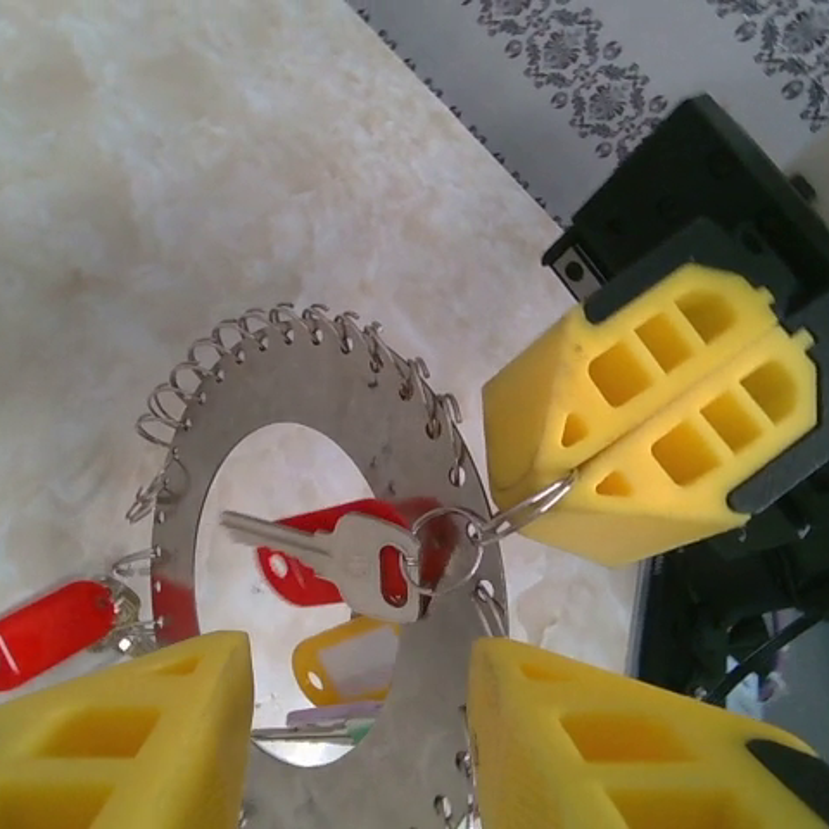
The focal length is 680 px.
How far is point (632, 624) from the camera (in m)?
0.416
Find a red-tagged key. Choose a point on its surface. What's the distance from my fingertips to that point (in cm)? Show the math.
Where the fingertips would meet: pixel (362, 668), depth ≈ 9.4 cm
Red-tagged key: pixel (63, 622), depth ≈ 23.0 cm
Ahead = object depth - fingertip depth = 23.0 - 9.4 = 13.6 cm
Right of the fingertips ≈ -10.1 cm
Down from the fingertips ≈ 3.5 cm
Distance = √(ahead² + right² + down²) = √(13.6² + (-10.1)² + 3.5²) = 17.3 cm
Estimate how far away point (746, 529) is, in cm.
17.7
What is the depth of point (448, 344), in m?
0.426
